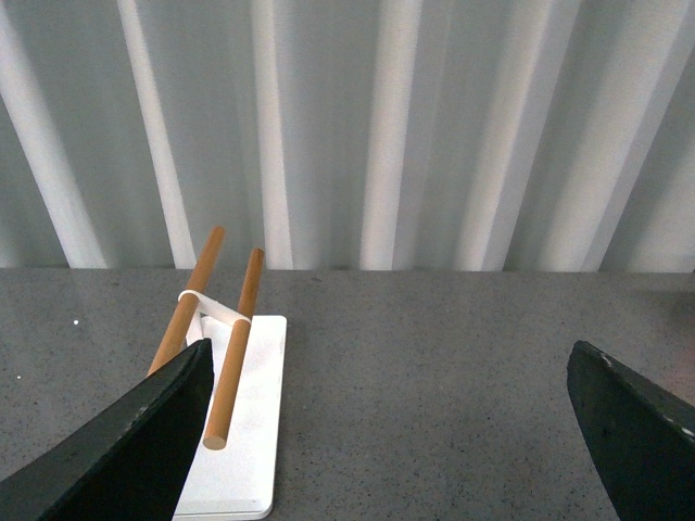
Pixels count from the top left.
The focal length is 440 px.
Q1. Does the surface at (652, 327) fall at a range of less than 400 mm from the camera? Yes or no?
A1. no

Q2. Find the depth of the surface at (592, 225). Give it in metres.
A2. 0.631 m

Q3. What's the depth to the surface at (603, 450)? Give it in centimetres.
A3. 8.8 cm

